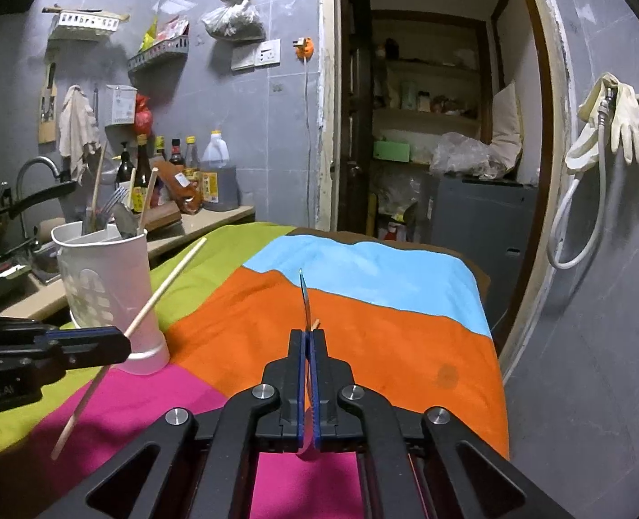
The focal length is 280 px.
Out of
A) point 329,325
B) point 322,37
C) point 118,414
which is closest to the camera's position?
point 118,414

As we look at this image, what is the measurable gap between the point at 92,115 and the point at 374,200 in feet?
5.305

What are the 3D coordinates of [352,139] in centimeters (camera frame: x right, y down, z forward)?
(18.4, -65.2, 140.8)

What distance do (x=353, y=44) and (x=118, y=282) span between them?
5.289 feet

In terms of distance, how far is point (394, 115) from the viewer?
1763 millimetres

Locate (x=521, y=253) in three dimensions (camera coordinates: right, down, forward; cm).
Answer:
(89.5, -2.9, 98.5)

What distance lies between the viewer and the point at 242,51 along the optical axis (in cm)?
67.3

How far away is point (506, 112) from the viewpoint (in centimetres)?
112.8

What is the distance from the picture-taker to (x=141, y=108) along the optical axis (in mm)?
776

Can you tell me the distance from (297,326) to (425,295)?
172 mm

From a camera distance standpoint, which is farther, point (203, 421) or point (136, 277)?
point (136, 277)

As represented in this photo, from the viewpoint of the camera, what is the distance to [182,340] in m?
0.262

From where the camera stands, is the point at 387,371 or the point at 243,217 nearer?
the point at 387,371

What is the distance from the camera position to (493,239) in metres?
1.002

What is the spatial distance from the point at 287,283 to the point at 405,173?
5.682 ft

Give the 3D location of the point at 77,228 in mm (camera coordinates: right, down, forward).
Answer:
(-306, -42, 250)

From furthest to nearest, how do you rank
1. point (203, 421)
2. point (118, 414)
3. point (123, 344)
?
point (118, 414) → point (123, 344) → point (203, 421)

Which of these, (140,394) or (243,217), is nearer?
(140,394)

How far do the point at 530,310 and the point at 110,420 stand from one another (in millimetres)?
1024

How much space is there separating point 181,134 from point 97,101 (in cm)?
38.0

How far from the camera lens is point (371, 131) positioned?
1.443m

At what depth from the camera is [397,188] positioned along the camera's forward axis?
190.1 centimetres

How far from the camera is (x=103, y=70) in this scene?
0.594 metres
